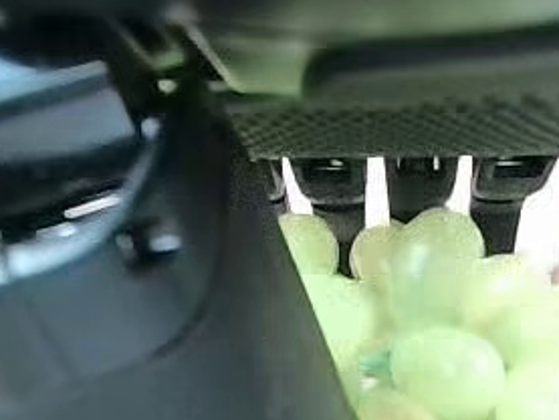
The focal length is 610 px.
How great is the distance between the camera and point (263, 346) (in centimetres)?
6.6

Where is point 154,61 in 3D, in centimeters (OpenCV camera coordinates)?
(-1.2, -1.4, 6.4)

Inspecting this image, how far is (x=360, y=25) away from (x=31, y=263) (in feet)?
0.120

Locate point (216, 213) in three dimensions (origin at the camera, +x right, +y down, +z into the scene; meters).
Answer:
(-0.006, 0.000, 0.063)

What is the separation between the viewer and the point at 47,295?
58 mm

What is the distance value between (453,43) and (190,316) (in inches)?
1.42

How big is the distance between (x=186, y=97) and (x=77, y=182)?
1.3 cm

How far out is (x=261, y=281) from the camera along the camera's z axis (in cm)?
6.7

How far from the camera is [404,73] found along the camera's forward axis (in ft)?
0.207

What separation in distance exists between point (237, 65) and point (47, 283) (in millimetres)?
28

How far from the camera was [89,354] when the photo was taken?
5.9 centimetres

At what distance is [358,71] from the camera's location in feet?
0.211

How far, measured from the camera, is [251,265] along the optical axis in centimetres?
6.6

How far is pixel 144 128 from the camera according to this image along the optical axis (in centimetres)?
6.1

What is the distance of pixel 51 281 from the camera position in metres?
0.058

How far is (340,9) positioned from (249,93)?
17 mm

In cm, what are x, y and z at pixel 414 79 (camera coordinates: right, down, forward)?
(1.4, -1.3, 6.4)
